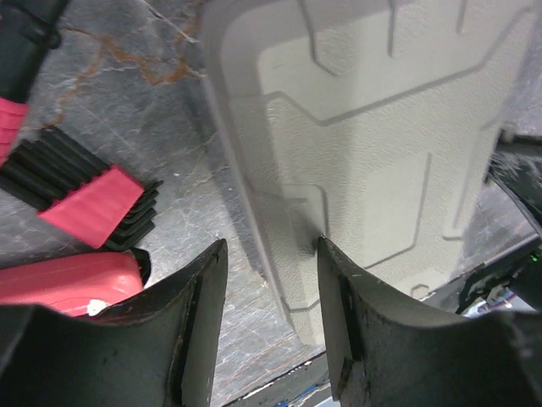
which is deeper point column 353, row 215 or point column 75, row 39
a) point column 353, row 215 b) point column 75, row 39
a
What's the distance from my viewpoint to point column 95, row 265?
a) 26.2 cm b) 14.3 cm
b
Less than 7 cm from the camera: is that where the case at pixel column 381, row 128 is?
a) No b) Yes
a
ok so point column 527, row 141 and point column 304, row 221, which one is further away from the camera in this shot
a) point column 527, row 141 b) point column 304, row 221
a
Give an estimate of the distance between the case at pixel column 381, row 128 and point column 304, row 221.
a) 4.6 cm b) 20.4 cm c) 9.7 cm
a
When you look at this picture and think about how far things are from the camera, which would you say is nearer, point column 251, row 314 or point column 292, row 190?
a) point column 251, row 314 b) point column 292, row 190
b
